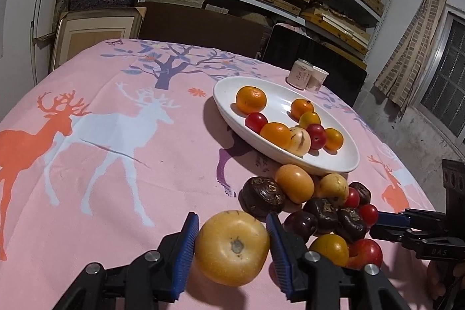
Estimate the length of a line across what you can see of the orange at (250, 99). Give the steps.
Physical span ≈ 4.7 cm
Opposite edges: (235, 99), (266, 99)
Span in the image = 266 − 235 = 31 px
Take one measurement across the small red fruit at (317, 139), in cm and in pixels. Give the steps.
Physical span ≈ 3.8 cm
Opposite edges: (313, 123), (320, 149)
Span in the image = √((320 − 313)² + (149 − 123)²) = 27 px
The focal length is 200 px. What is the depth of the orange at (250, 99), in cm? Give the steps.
Distance = focal length × physical span ÷ span in the image = 200 × 4.7 ÷ 31 = 30.3 cm
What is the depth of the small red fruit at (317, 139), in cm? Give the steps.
Distance = focal length × physical span ÷ span in the image = 200 × 3.8 ÷ 27 = 28.1 cm
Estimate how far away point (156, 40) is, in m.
1.089
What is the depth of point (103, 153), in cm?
17.2
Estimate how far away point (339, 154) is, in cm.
31.3
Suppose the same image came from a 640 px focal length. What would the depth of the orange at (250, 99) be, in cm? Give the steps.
Distance = focal length × physical span ÷ span in the image = 640 × 4.7 ÷ 31 = 97.0 cm
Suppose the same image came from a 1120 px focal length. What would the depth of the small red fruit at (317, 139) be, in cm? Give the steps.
Distance = focal length × physical span ÷ span in the image = 1120 × 3.8 ÷ 27 = 157.6 cm
